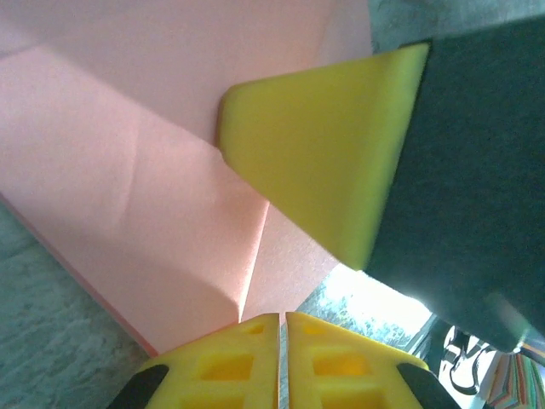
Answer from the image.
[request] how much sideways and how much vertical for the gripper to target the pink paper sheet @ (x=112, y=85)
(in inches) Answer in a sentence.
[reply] Jog 1.2 inches left and 2.6 inches up.
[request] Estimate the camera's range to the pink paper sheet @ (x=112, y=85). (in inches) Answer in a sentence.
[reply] The depth is 2.3 inches.
